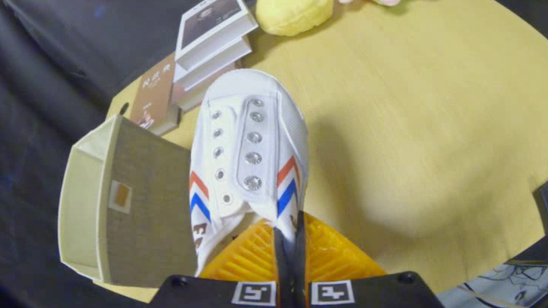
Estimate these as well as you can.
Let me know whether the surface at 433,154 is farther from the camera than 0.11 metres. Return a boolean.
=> True
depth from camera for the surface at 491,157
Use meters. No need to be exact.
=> 0.21 metres, roughly.
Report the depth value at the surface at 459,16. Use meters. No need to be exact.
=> Roughly 0.28 metres from the viewpoint.
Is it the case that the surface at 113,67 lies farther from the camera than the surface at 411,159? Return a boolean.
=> True
